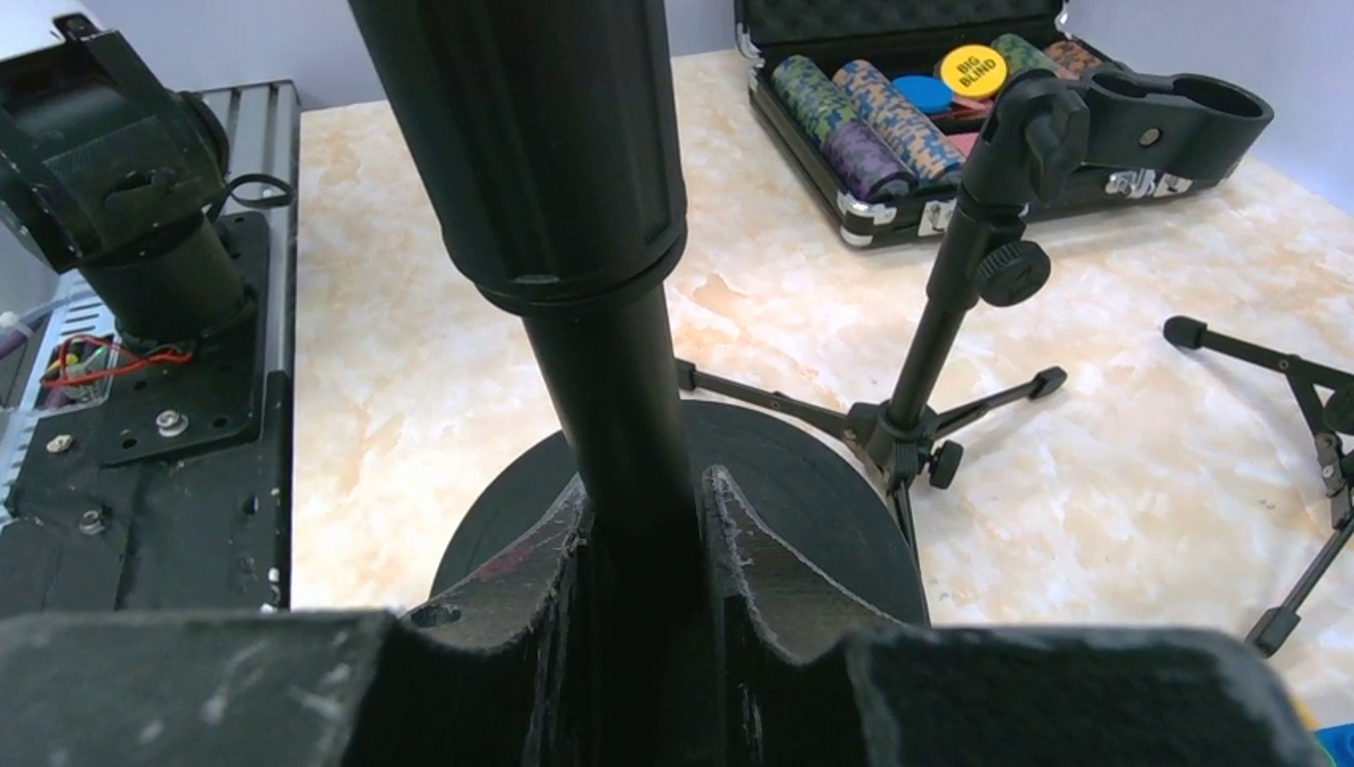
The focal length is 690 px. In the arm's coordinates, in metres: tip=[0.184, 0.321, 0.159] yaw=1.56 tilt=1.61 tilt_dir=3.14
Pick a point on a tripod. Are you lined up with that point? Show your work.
Tripod: at (1243, 350)
Going straight down, the gripper lands at: (656, 715)
Offset right in the picture ≈ 0.304 m
Offset up in the picture ≈ 0.171 m
Picture right, in the arm's axes = (cos(yaw), sin(yaw)) = (cos(1.56), sin(1.56)) = (0.011, 1.000)
Picture up, in the arm's axes = (-sin(yaw), cos(yaw)) = (-1.000, 0.011)
Move = offset right × picture right + offset up × picture up = 0.304 × (0.011, 1.000) + 0.171 × (-1.000, 0.011) = (-0.168, 0.306) m
New position = tip + move = (0.184, 0.321) + (-0.168, 0.306) = (0.016, 0.627) m
Length of the move = √((-0.168)² + 0.306²) = 0.349 m
Lined up (within 0.02 m)? 0.349 ≥ 0.02, so no
